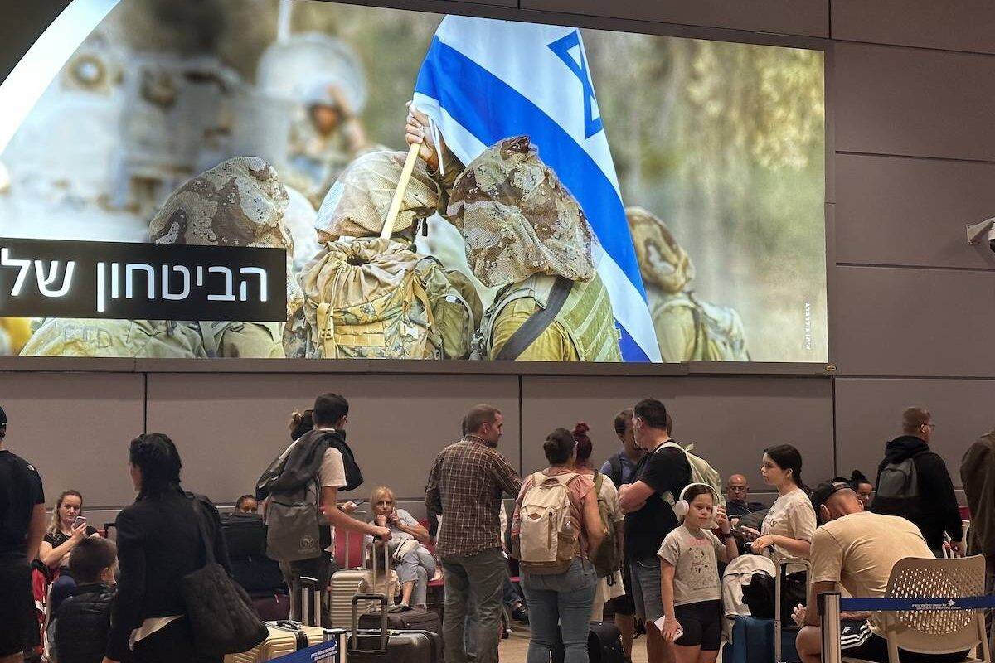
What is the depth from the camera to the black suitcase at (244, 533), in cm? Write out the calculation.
Edges: (244, 513), (244, 558)
Actual size across the line of sight: about 30.0 cm
Size in the image = 558 - 513 = 45 px
Focal length: about 1130 px
Distance = focal length * actual size / size in the image = 1130 * 30.0 / 45 = 753.3 cm
